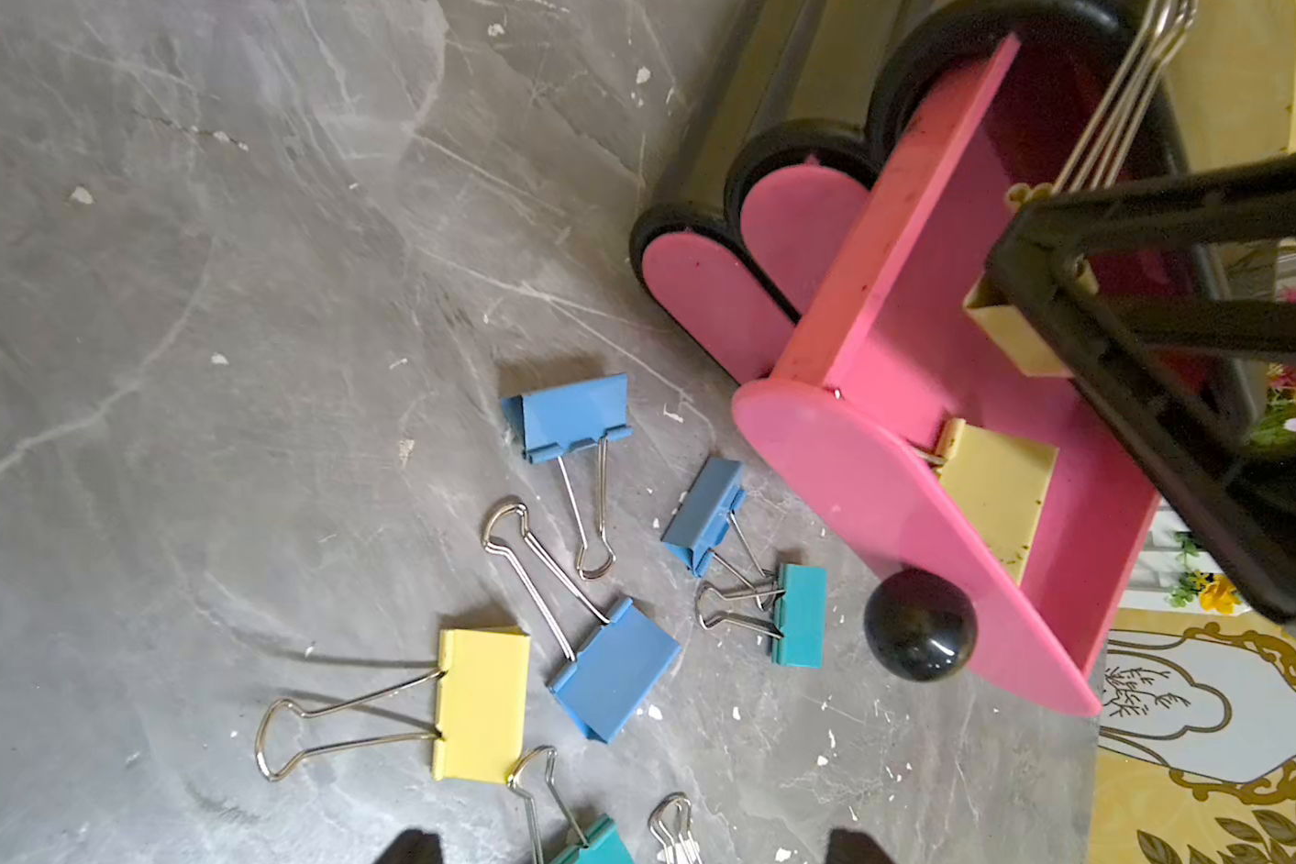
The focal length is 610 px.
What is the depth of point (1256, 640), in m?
0.60
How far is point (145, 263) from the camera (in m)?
0.18
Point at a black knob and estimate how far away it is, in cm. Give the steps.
Pixel: (922, 628)
Opposite edges: (896, 674), (944, 579)
Size in pixels = √((944 − 896)² + (674 − 579)²) = 106 px
True size ≈ 2.9 cm
Distance = focal length × true size / size in pixels = 610 × 2.9 / 106 = 16.7 cm
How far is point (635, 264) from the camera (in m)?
0.27
